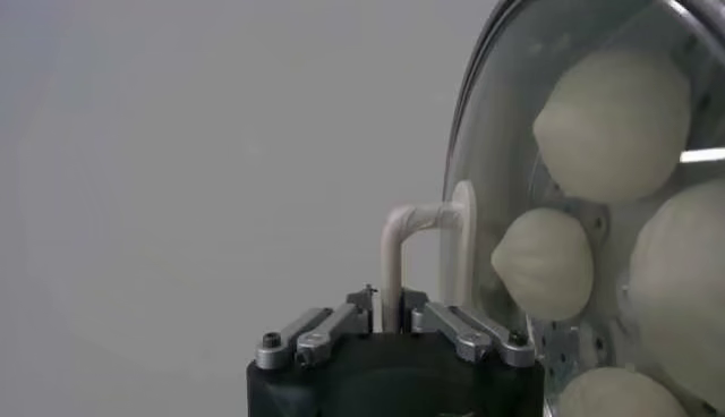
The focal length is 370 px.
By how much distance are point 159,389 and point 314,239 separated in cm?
27.8

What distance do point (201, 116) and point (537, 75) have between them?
0.384m

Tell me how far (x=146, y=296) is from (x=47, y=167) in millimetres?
195

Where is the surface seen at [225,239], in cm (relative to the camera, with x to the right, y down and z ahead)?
(-17.2, 3.7, 46.2)

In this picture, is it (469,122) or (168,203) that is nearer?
(469,122)

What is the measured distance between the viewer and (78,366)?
1.517 feet

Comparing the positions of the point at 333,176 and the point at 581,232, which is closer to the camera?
the point at 581,232

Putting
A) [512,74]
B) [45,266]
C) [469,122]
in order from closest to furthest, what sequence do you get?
[512,74]
[469,122]
[45,266]

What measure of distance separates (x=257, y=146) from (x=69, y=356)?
1.154 ft

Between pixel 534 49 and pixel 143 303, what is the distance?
1.626ft

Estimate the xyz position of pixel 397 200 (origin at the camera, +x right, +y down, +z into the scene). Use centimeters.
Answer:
(4.1, -1.3, 47.1)

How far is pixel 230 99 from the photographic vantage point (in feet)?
1.496

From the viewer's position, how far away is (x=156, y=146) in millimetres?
451

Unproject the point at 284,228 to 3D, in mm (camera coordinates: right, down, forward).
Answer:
(-99, 23, 466)

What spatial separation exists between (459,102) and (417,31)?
0.261 m

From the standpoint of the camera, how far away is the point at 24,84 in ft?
1.445

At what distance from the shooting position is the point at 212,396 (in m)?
0.479

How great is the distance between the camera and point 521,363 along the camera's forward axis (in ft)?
0.481

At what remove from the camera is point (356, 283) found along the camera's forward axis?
0.474 meters

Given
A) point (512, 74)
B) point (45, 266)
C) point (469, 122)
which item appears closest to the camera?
point (512, 74)

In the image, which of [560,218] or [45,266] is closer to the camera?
[560,218]

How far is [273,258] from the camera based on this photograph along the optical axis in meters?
0.467

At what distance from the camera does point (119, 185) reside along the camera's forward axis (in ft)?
1.477
